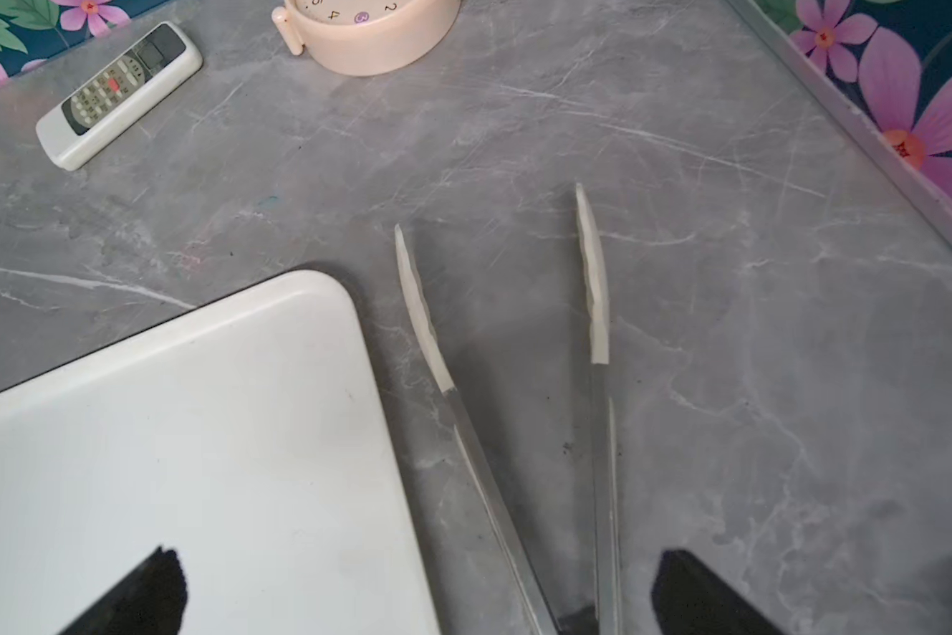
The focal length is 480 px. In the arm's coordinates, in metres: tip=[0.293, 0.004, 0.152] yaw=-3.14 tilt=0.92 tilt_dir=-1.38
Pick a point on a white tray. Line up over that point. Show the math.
White tray: pixel (205, 441)
Spot straight below the gripper: (488, 551)
Gap right in the picture ≈ -0.149 m
Gap up in the picture ≈ 0.050 m
Picture right, in the arm's axes = (cos(yaw), sin(yaw)) = (cos(-3.14), sin(-3.14)) = (-1.000, -0.002)
Picture up, in the arm's axes = (-sin(yaw), cos(yaw)) = (0.002, -1.000)
Move = gap right × picture right + gap up × picture up = -0.149 × (-1.000, -0.002) + 0.050 × (0.002, -1.000) = (0.149, -0.050) m
Target = tip + move = (0.293, 0.004) + (0.149, -0.050) = (0.442, -0.046) m
Length of the move = √(0.149² + (-0.050)²) = 0.157 m
Lined up already (within 0.02 m)? 0.157 ≥ 0.02, so no
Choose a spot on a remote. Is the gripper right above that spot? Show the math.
Remote: pixel (152, 68)
Spot straight below the gripper: (488, 551)
Gap right in the picture ≈ -0.231 m
Gap up in the picture ≈ 0.311 m
Picture right, in the arm's axes = (cos(yaw), sin(yaw)) = (cos(-3.14), sin(-3.14)) = (-1.000, -0.002)
Picture up, in the arm's axes = (-sin(yaw), cos(yaw)) = (0.002, -1.000)
Move = gap right × picture right + gap up × picture up = -0.231 × (-1.000, -0.002) + 0.311 × (0.002, -1.000) = (0.232, -0.311) m
Target = tip + move = (0.293, 0.004) + (0.232, -0.311) = (0.525, -0.307) m
Length of the move = √(0.232² + (-0.311)²) = 0.388 m
Lined up (within 0.02 m)? 0.388 ≥ 0.02, so no
